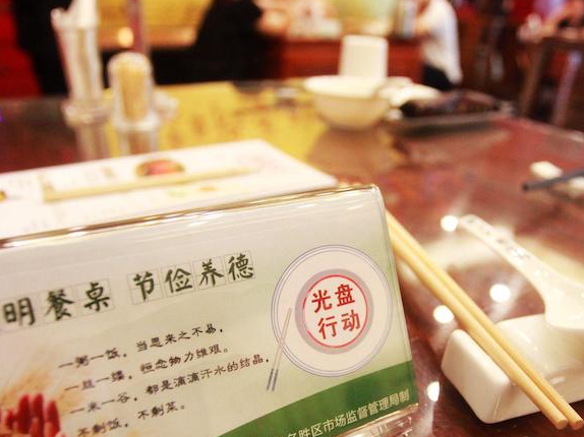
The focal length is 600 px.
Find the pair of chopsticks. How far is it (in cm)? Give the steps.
Pixel: (481, 328)
Opposite edges: (386, 214), (575, 428)
Size in pixels = sqrt((575 - 386)^2 + (428 - 214)^2) = 286 px
True size: about 12.1 cm
Distance = focal length * true size / size in pixels = 600 * 12.1 / 286 = 25.4 cm
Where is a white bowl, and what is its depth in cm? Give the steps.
Pixel: (348, 101)
Opposite edges: (303, 86), (388, 109)
Size in pixels = sqrt((388 - 303)^2 + (109 - 86)^2) = 88 px
True size: about 9.0 cm
Distance = focal length * true size / size in pixels = 600 * 9.0 / 88 = 61.4 cm
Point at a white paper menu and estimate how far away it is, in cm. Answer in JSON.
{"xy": [106, 190], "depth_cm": 40.5}
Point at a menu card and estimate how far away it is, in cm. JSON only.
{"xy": [123, 370], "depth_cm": 19.9}
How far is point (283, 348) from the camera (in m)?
0.22
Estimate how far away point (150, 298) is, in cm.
20.1
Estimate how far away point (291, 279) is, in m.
0.22
